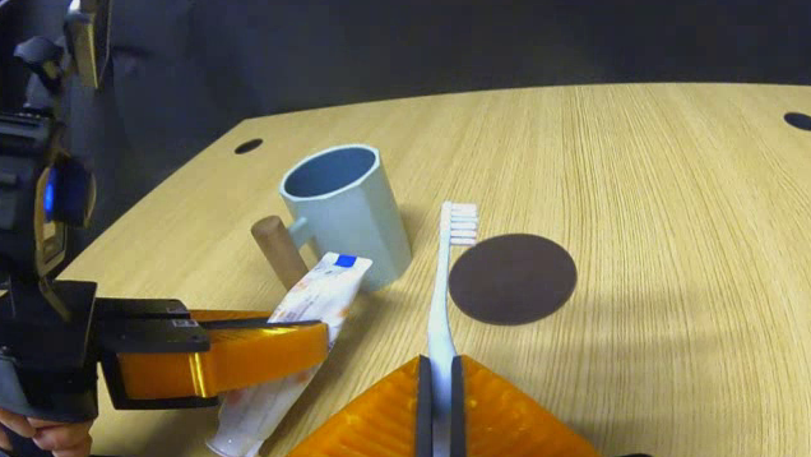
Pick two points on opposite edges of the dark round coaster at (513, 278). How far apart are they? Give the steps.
True span ≈ 9.2 cm
Edge pixels: (449, 280), (577, 280)
Apparent span = 577 - 449 = 128 px
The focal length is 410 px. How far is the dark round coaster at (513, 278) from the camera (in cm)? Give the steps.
Depth = focal length * true span / apparent span = 410 * 9.2 / 128 = 29.5 cm
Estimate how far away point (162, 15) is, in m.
0.616
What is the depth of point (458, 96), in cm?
62.7
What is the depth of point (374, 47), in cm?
64.0
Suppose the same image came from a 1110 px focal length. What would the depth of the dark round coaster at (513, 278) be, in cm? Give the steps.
Depth = focal length * true span / apparent span = 1110 * 9.2 / 128 = 79.8 cm
